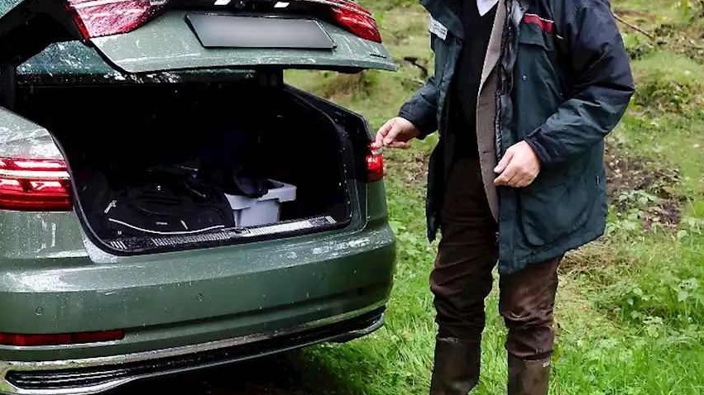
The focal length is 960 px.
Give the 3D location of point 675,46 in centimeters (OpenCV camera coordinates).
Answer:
(335, -157, 998)

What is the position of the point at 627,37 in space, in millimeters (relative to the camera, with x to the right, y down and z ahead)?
(3148, -1830, 10990)

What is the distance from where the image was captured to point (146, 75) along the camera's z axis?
13.1 ft

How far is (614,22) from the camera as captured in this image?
2.92 metres

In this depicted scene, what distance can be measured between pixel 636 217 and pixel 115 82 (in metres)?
3.21

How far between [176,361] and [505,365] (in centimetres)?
142

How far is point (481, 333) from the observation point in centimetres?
343

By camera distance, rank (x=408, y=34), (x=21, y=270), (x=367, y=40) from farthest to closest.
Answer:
(x=408, y=34) → (x=367, y=40) → (x=21, y=270)

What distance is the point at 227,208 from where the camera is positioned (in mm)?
3785

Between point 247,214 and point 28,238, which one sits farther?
point 247,214

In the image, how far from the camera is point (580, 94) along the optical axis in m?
2.89

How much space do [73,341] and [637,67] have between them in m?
7.38

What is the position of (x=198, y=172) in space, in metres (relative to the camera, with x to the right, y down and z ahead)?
(-0.65, -0.11, 4.07)

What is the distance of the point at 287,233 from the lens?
3.36 meters

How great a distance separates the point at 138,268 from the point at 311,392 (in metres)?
1.23

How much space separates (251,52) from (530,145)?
91 centimetres

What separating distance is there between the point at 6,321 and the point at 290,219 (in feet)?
4.43

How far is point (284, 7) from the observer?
10.5 ft

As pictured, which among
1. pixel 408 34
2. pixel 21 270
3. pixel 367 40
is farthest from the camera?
pixel 408 34

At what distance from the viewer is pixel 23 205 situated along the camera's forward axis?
2.80 meters

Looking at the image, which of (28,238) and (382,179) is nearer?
(28,238)

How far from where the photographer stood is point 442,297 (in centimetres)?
342

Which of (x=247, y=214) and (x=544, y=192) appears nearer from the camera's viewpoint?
(x=544, y=192)
